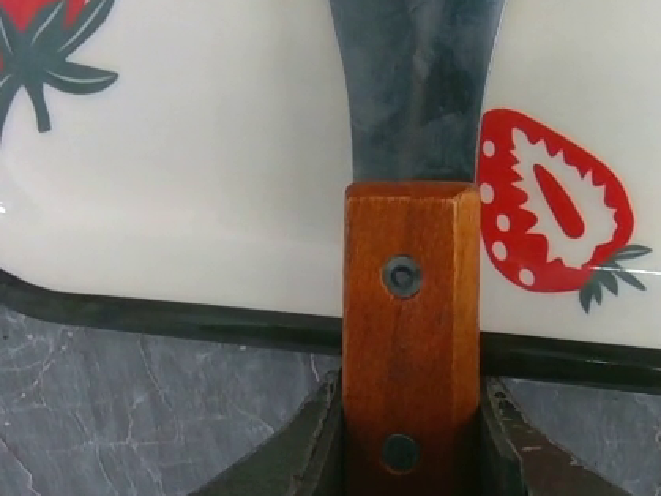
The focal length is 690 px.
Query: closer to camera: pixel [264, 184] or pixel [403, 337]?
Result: Depth-wise, of pixel [264, 184] and pixel [403, 337], the nearer is pixel [403, 337].
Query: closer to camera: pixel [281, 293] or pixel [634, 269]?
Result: Depth-wise, of pixel [281, 293] and pixel [634, 269], the nearer is pixel [634, 269].
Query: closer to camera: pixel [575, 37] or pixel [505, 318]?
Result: Depth-wise, of pixel [575, 37] and pixel [505, 318], the nearer is pixel [575, 37].
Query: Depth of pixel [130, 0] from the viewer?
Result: From the look of it, pixel [130, 0] is 16 centimeters from the camera.
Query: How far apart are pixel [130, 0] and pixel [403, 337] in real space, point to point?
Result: Going straight from pixel [130, 0] to pixel [403, 337] covers 10 centimeters.
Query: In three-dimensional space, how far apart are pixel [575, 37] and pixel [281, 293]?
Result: The distance of pixel [575, 37] from pixel [281, 293] is about 9 centimeters.
